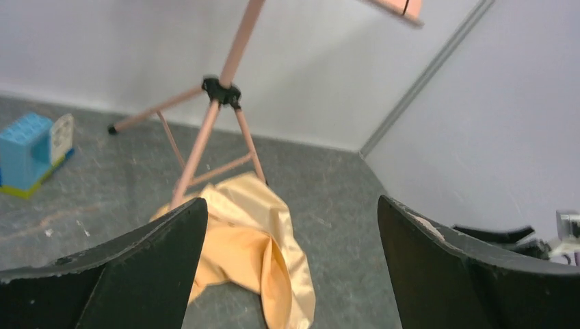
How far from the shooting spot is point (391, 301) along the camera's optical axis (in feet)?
2.199

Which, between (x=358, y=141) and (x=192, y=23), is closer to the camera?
(x=192, y=23)

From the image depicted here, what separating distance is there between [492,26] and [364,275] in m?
0.793

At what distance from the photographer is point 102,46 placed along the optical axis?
0.601 m

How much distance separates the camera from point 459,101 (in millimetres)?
906

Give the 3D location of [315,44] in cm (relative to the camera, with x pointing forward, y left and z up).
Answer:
(78.6, -5.6, 32.1)

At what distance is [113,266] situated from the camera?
0.236 ft

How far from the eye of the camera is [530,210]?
738mm

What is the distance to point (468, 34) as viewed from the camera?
2.964ft

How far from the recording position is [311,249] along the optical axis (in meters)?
0.669

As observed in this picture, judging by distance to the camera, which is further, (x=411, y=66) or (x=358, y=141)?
(x=358, y=141)

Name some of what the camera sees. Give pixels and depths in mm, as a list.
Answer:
- napkin (253, 247): 558 mm

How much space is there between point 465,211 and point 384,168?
1.041 feet

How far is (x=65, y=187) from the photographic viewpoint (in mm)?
502

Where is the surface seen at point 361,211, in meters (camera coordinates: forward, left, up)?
(0.873, -0.197, -0.135)

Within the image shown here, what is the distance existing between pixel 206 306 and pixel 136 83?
1.680ft

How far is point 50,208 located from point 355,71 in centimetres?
80.0

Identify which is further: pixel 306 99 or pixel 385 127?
pixel 385 127
